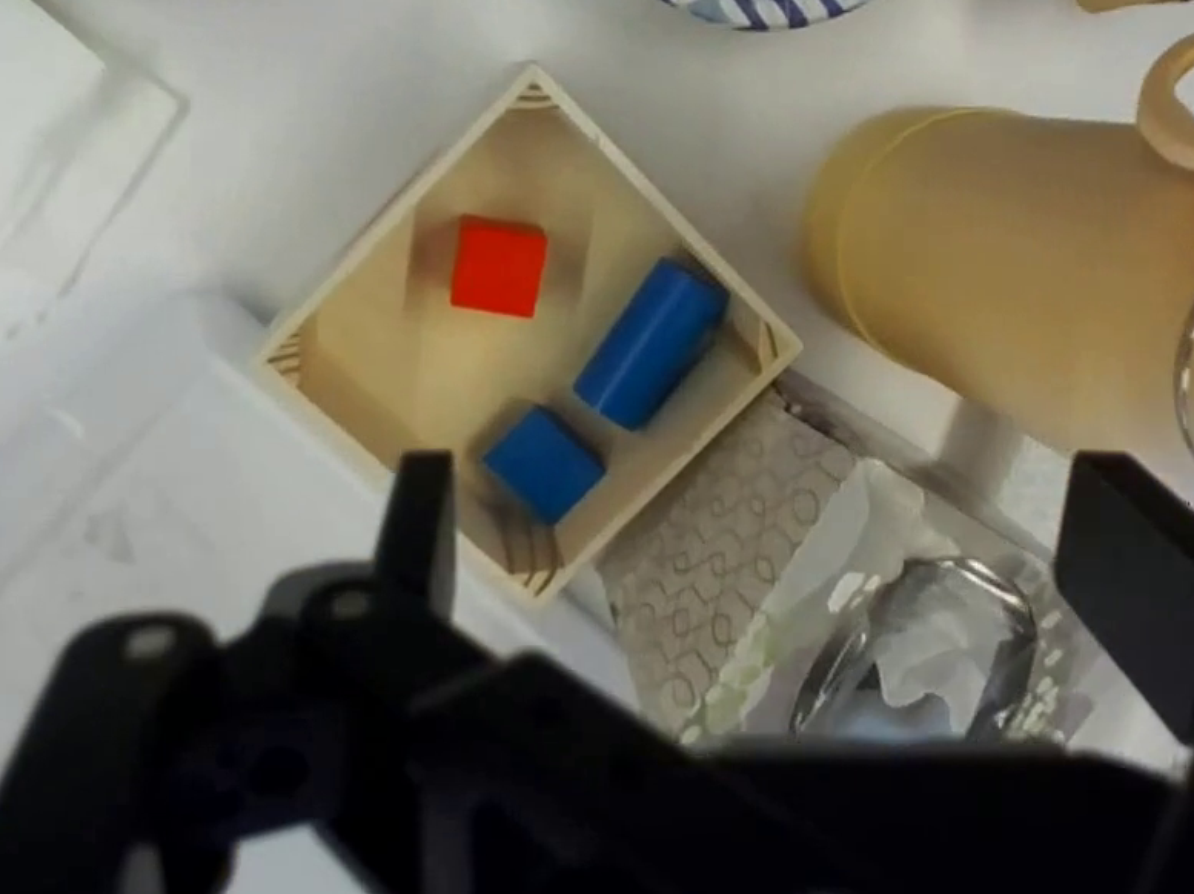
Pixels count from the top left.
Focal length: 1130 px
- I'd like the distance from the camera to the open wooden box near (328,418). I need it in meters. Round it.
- About 0.41 m
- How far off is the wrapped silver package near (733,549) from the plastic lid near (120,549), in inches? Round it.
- About 9 in
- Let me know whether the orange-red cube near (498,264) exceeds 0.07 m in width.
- No
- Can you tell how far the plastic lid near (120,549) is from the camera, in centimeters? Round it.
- About 43 cm
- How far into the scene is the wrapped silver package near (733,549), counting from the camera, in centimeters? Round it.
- About 37 cm
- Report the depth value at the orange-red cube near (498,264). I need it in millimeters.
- About 397 mm
